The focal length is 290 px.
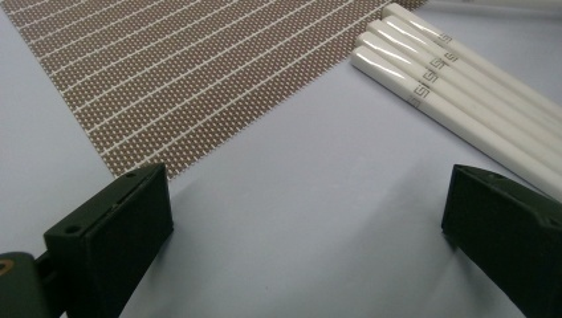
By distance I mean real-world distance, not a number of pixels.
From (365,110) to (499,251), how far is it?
66 mm

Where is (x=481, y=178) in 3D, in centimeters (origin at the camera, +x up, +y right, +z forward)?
(-0.5, 5.0, 7.1)

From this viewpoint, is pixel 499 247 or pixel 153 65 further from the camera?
pixel 153 65

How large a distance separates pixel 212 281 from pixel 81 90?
0.319 feet

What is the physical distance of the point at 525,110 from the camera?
10.9 centimetres

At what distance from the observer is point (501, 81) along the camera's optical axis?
11.5cm

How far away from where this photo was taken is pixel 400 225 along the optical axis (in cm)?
9.6

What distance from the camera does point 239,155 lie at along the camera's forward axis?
10.7 cm

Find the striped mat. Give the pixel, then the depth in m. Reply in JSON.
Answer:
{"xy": [198, 65], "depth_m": 0.126}

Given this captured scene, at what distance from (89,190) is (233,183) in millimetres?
52

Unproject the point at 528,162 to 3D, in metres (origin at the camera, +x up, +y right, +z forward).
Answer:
(-0.001, 0.086, 0.100)

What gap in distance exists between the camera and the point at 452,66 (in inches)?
4.66

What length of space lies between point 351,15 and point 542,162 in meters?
0.101

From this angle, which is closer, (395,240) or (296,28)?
(395,240)

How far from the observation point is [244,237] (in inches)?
3.71

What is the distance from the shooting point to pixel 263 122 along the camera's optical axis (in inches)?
4.47

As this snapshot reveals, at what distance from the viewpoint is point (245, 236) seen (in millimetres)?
94

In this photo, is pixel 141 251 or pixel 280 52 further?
pixel 280 52
